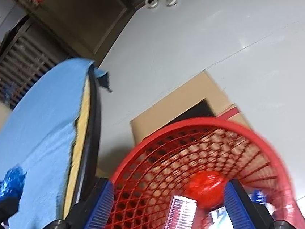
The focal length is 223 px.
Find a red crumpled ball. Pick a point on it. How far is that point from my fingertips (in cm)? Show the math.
Where the fingertips would meet: pixel (168, 183), depth ~ 12.9 cm
Red crumpled ball: pixel (204, 188), depth ~ 31.0 cm
Ahead = object depth - fingertip depth = 31.0 - 12.9 = 18.1 cm
Right of the fingertips ~ 5.4 cm
Down from the fingertips ~ 5.9 cm
Total distance = sqrt(ahead**2 + right**2 + down**2) = sqrt(18.1**2 + 5.4**2 + 5.9**2) = 19.8 cm
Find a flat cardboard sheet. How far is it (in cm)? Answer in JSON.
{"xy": [181, 103], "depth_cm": 49.5}
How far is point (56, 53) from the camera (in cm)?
203.0
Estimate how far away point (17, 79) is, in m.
2.065
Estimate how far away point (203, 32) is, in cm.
141.3
